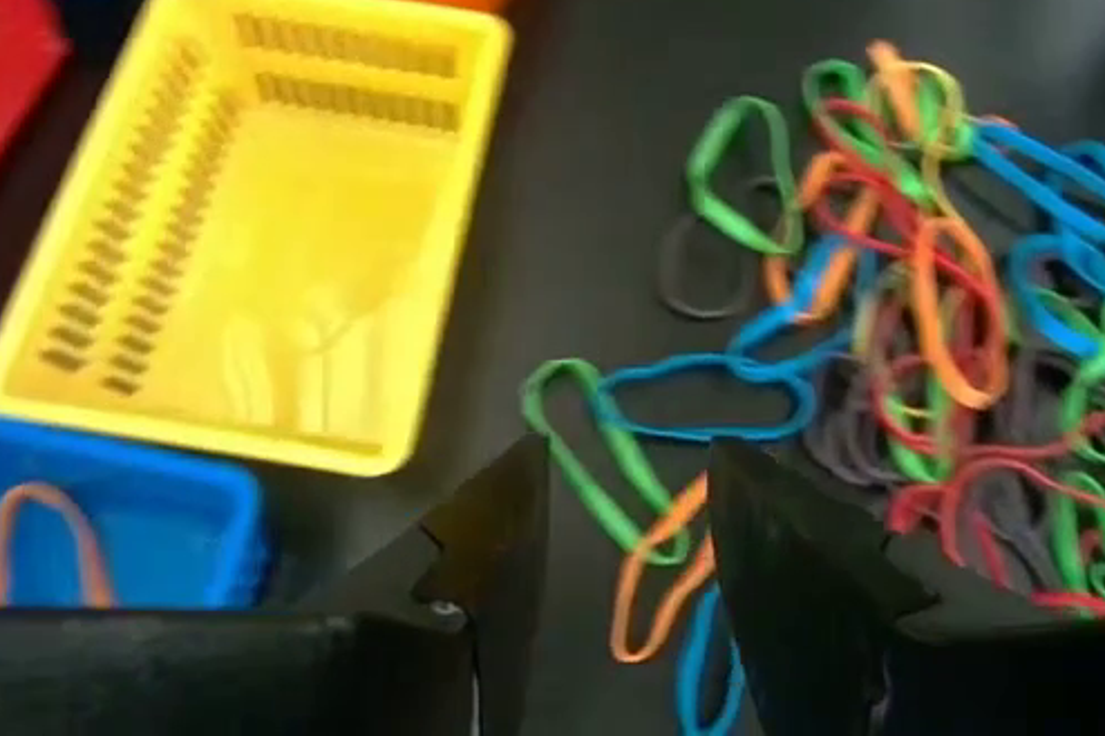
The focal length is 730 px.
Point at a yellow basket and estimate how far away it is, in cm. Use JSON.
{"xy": [227, 314], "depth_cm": 25.2}
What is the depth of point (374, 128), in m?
0.279
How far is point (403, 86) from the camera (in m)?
0.262
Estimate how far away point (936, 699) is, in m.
0.052
